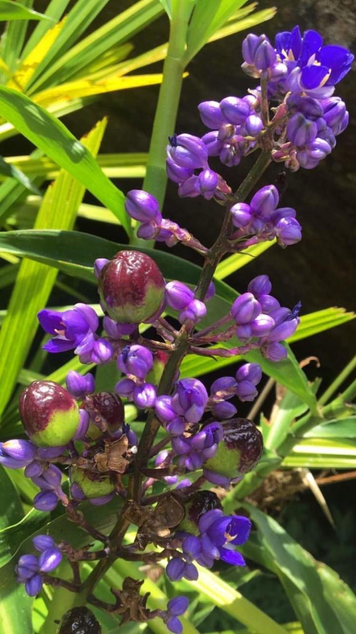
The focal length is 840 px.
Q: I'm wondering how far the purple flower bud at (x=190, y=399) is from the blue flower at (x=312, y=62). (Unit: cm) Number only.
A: 10
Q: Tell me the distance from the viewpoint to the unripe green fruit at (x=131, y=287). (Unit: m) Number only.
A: 0.22
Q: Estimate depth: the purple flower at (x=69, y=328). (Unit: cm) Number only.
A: 23
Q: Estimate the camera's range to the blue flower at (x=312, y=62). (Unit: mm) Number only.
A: 229
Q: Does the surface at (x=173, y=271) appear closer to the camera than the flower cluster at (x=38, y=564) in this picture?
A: No.
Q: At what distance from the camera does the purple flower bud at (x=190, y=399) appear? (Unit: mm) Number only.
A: 227
